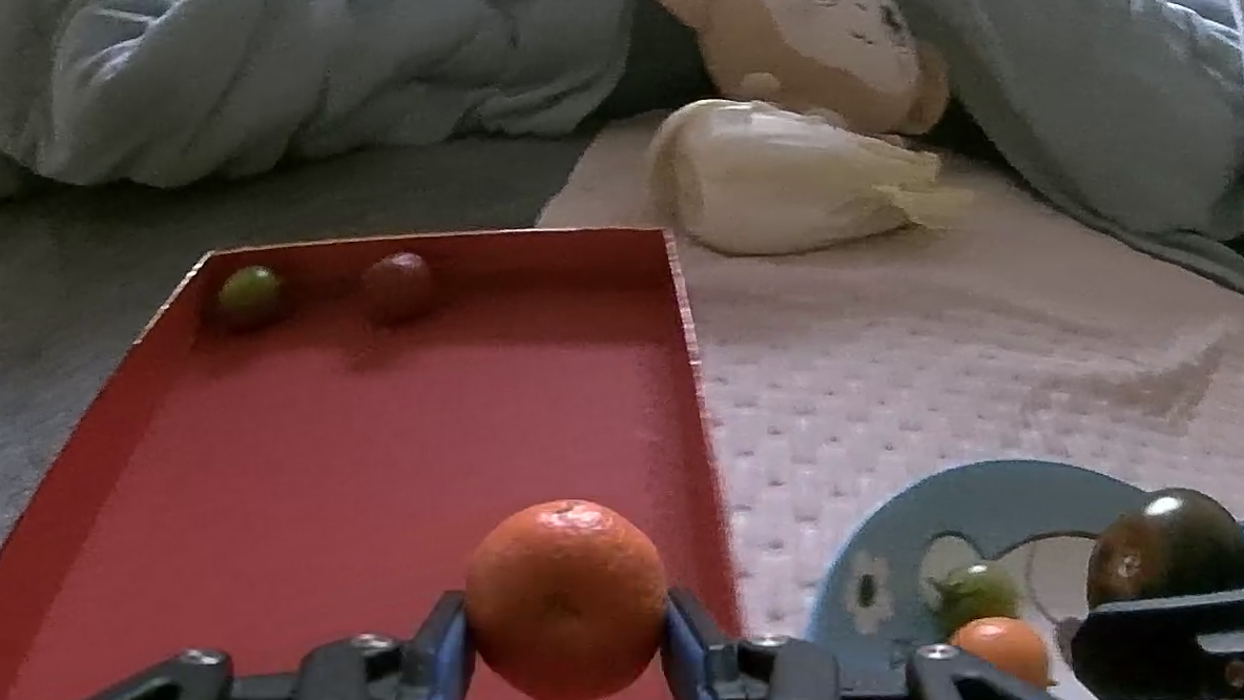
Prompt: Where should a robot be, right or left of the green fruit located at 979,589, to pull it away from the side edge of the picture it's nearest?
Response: left

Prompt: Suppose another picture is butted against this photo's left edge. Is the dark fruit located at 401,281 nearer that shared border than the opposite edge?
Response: yes

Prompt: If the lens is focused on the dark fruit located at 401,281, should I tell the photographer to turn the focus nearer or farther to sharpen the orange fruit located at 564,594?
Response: nearer

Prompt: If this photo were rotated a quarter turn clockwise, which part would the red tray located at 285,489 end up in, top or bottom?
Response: top

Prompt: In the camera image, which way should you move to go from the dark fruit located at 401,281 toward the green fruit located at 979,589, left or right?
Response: right

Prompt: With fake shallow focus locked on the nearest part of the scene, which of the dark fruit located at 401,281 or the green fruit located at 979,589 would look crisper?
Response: the green fruit

